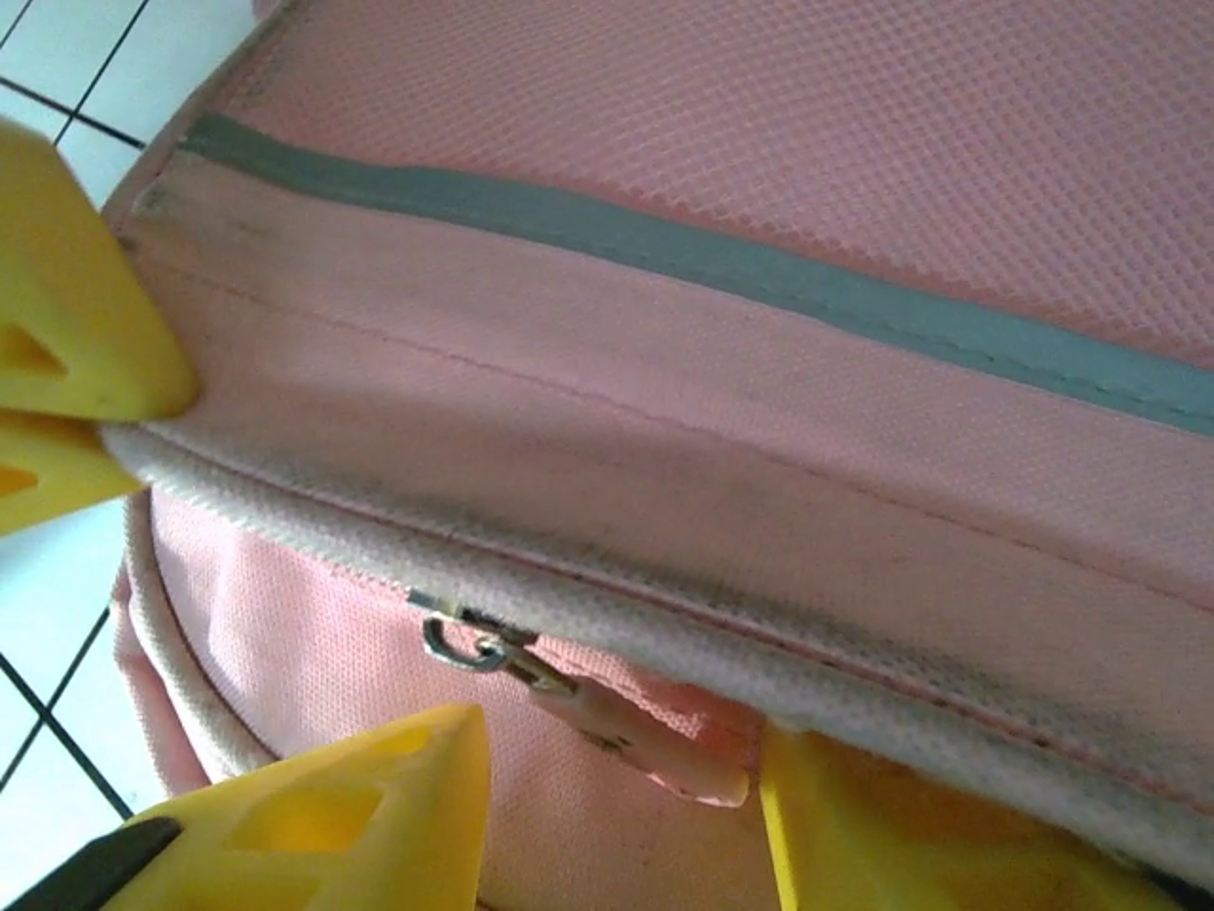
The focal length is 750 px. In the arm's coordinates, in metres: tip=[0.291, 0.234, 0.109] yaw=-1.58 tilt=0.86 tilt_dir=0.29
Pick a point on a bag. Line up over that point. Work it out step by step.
Bag: pixel (727, 361)
Where the gripper would land: (623, 740)
Offset right in the image ≈ 0.020 m
Offset up in the image ≈ 0.039 m
Image right, in the arm's axes = (cos(yaw), sin(yaw)) = (cos(-1.58), sin(-1.58)) = (-0.009, -1.000)
Image up, in the arm's axes = (-sin(yaw), cos(yaw)) = (1.000, -0.009)
Move = offset right × image right + offset up × image up = 0.020 × (-0.009, -1.000) + 0.039 × (1.000, -0.009) = (0.039, -0.020) m
Goal = tip + move = (0.291, 0.234) + (0.039, -0.020) = (0.330, 0.214) m
Distance to move = √(0.039² + (-0.020)²) = 0.044 m
Already lined up (within 0.02 m)? 0.044 ≥ 0.02, so no
